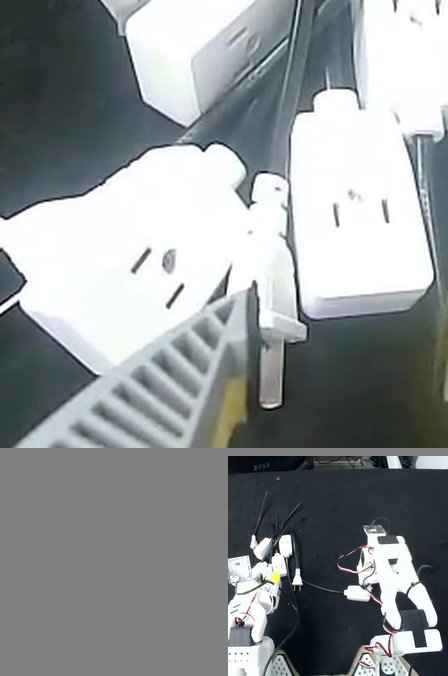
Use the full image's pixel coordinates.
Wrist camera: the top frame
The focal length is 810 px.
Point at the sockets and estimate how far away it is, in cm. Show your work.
Position in the image: (354, 200)
Edge pixels: (347, 89), (369, 313)
Apparent size = √((369 - 347)² + (313 - 89)²) = 225 px
Real size ≈ 5.9 cm
Depth = focal length × real size / apparent size = 810 × 5.9 / 225 = 21.2 cm
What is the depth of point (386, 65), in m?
0.215
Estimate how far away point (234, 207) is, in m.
0.190
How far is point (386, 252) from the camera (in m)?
0.190
